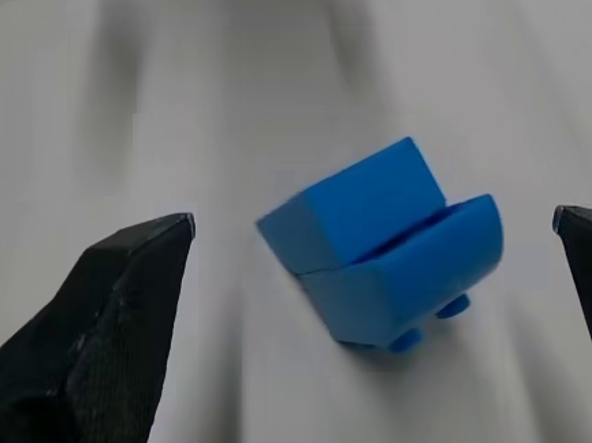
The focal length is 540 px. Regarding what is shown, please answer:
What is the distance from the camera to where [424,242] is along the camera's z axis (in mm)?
110

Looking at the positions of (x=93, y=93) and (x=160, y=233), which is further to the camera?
(x=93, y=93)

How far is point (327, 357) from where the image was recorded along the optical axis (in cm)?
14.1

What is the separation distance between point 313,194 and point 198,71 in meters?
0.090

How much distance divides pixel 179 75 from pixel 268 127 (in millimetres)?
38

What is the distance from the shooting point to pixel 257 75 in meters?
0.187

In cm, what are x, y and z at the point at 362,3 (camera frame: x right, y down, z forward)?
(2.7, -8.8, 21.0)

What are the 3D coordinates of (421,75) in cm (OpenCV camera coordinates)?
(4.6, -5.4, 19.3)

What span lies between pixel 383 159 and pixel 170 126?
8.1cm

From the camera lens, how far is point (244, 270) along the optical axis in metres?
0.152

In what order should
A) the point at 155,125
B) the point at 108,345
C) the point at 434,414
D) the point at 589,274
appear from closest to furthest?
the point at 108,345 → the point at 589,274 → the point at 434,414 → the point at 155,125

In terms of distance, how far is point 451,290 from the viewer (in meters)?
0.116

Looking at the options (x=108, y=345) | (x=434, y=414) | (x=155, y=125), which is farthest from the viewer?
(x=155, y=125)

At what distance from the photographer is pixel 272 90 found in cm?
18.4

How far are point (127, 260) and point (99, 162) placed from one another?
100 millimetres

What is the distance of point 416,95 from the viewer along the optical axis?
0.188m

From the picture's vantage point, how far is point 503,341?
0.145 meters

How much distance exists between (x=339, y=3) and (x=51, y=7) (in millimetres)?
109

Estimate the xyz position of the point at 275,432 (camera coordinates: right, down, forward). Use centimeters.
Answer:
(-0.5, 5.0, 13.2)

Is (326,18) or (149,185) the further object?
(326,18)

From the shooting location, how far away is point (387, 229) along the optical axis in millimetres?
118

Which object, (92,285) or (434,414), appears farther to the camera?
(434,414)
